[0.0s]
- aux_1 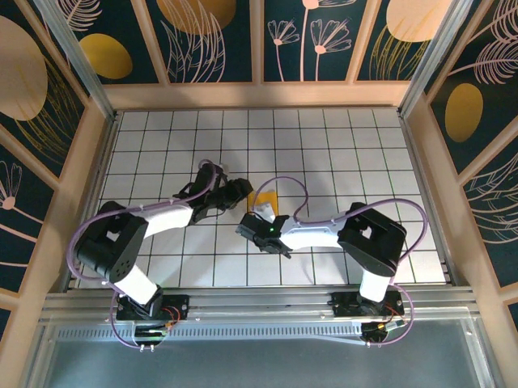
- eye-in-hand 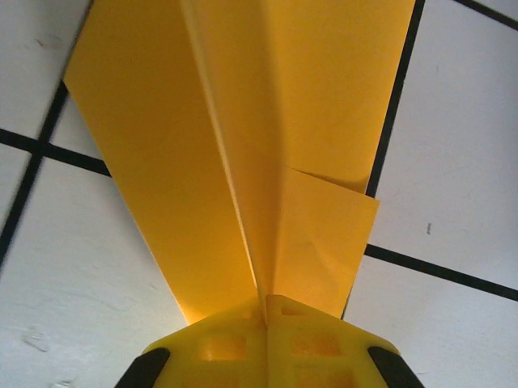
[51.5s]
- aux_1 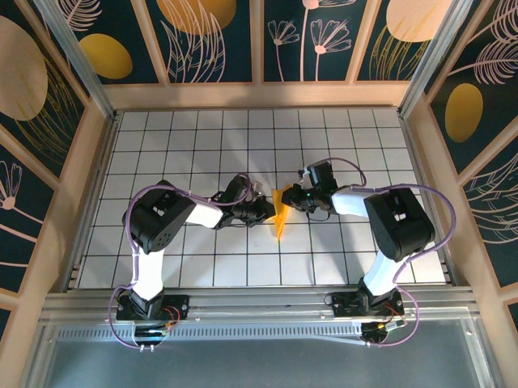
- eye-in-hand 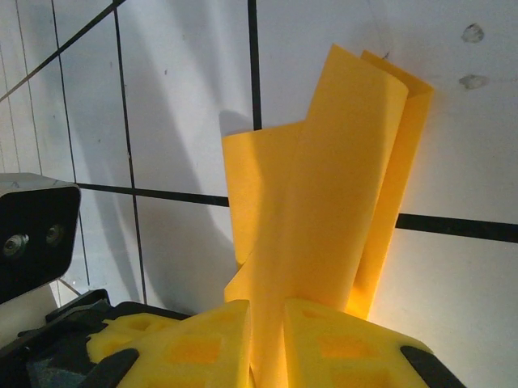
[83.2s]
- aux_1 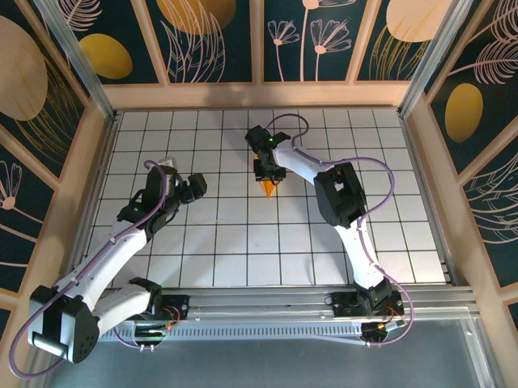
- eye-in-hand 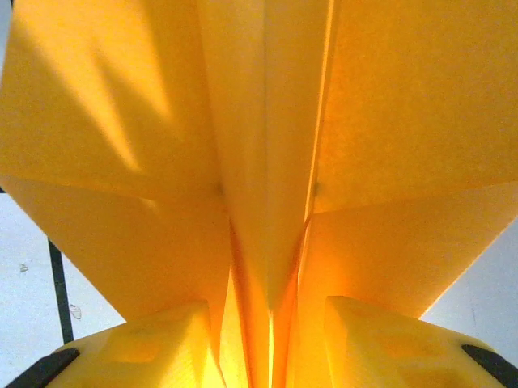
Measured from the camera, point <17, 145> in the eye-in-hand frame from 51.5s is 0.38 m away.
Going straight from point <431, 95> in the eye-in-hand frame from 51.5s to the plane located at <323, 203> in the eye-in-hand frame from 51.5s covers 0.04 m.
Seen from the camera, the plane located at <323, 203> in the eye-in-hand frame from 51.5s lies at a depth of 0.09 m.
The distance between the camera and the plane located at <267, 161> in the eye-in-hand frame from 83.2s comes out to 0.09 m.
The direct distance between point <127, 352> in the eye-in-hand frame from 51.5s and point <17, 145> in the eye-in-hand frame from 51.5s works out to 0.42 m.
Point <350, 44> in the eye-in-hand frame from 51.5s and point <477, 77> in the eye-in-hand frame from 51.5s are 0.03 m apart.
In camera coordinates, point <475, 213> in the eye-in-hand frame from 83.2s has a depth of 0.09 m.
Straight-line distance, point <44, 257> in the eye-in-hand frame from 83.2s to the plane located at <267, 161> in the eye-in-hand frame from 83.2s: 0.08 m.
